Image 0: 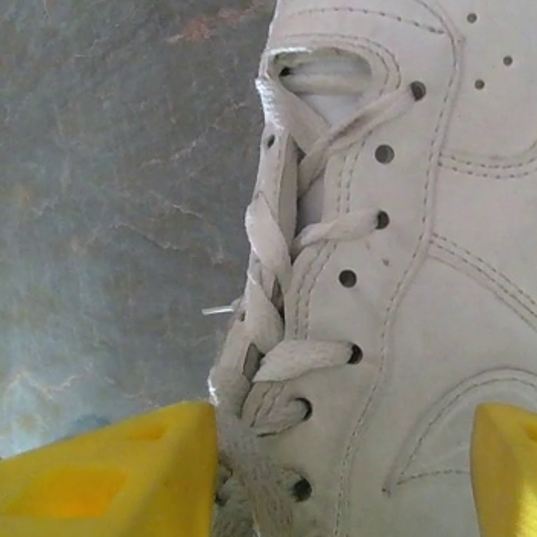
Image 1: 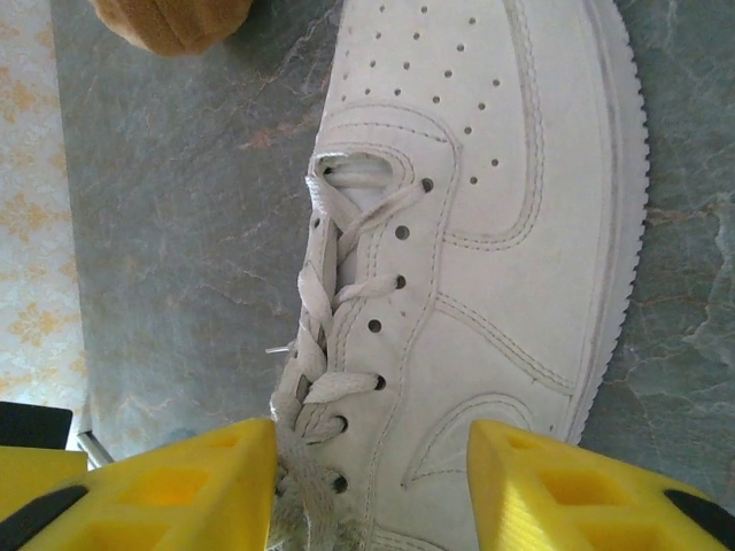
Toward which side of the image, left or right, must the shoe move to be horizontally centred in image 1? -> left
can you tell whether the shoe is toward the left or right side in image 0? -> right
